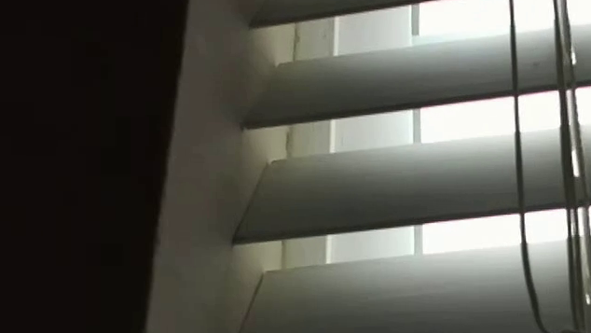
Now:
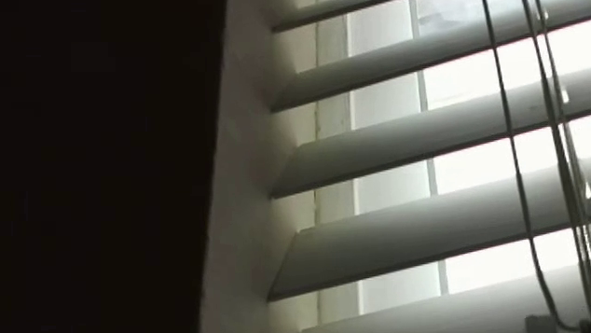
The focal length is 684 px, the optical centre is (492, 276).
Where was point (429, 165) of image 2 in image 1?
[415, 111]
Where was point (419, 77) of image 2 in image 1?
[414, 9]
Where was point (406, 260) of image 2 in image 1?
[384, 220]
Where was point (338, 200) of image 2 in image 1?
[313, 132]
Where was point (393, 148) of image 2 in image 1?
[381, 89]
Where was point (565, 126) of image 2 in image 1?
[572, 93]
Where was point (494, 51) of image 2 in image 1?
out of view
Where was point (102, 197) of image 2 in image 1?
[50, 107]
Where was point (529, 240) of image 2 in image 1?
[520, 215]
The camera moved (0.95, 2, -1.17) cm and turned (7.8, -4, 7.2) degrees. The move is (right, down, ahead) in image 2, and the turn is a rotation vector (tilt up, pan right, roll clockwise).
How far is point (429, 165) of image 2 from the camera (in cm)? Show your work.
Match in image 1: (415, 111)
Lens distortion: small
With the camera's turn undone = (415, 111) rotated by (-7.8, 4, -7.2) degrees = (450, 215)
Disparity in y = 215 − 165 = 50 px
Pixels from centre = 215 − 276 = -61 px
Depth = (focal length × move down − pixels from centre × move ahead) ÷ disparity = (684 × 2 − (-61) × (-1.17)) ÷ 50 = (1368 − 71.37) ÷ 50 = 1296.63 ÷ 50 = 25.9 cm
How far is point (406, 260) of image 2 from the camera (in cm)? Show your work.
Match in image 1: (384, 220)
Lens distortion: small
With the camera's turn undone = (384, 220) rotated by (-7.8, 4, -7.2) degrees = (432, 324)
Disparity in y = 324 − 260 = 64 px
Pixels from centre = 324 − 276 = 48 px
Depth = (focal length × move down − pixels from centre × move ahead) ÷ disparity = (684 × 2 − 48 × (-1.17)) ÷ 64 = (1368 − (-56.16)) ÷ 64 = 1424.16 ÷ 64 = 22.3 cm
